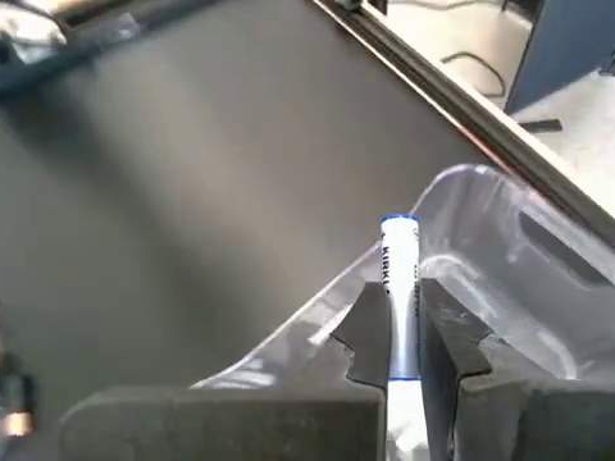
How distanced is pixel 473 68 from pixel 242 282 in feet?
5.039

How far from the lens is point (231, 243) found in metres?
0.383

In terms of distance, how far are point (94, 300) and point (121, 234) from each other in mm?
63

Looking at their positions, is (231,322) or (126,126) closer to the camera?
(231,322)

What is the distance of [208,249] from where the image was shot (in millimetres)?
383

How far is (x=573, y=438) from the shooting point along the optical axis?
0.035m

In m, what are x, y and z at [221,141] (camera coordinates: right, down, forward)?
(-0.089, -0.092, 0.441)

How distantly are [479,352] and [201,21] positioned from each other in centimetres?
57.6

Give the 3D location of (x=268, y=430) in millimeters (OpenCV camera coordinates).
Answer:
(-3, 18, 37)

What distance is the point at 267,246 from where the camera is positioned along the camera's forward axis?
14.84 inches

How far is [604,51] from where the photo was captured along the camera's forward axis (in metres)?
1.305

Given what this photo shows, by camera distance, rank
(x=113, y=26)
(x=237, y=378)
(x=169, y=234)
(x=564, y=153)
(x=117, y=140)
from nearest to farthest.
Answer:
(x=237, y=378) → (x=169, y=234) → (x=117, y=140) → (x=113, y=26) → (x=564, y=153)

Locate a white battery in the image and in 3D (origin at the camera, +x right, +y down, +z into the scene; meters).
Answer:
(399, 277), at (0.024, 0.012, 0.108)

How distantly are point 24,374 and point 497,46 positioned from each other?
5.917 feet

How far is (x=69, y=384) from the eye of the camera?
340mm

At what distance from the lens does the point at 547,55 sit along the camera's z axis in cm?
119.2

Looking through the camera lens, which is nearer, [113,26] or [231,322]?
[231,322]

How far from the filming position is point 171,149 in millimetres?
444
